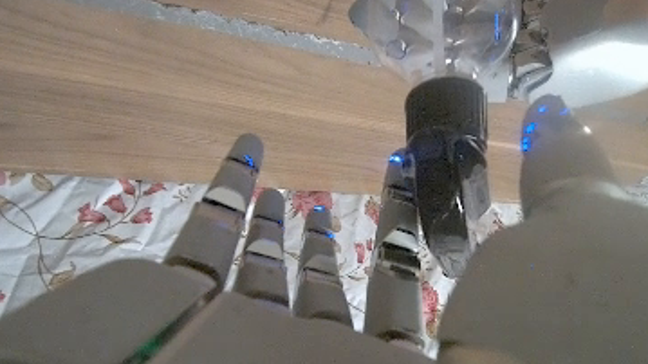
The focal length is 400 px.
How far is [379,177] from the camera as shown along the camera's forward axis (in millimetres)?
589

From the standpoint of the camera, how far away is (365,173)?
1.886ft

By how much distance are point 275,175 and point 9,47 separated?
0.277 metres

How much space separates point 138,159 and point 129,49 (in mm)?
163

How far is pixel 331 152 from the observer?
518 mm

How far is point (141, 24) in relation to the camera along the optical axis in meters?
0.341

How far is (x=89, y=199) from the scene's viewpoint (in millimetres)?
516

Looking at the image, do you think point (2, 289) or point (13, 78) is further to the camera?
point (2, 289)

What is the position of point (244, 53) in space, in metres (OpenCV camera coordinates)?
(-0.063, -0.099, 0.371)

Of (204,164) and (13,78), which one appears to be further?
(204,164)

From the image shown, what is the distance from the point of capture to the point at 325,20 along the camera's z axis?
1.132 ft

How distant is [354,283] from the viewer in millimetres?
544

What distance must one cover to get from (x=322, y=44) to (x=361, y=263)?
0.978 ft

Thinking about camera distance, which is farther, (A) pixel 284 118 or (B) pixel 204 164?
(B) pixel 204 164

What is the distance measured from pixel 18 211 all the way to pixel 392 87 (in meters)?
0.419

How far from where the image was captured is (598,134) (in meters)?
0.536

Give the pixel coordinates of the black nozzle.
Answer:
(446, 118)

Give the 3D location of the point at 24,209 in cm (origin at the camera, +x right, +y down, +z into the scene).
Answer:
(-31.7, 3.2, 49.3)
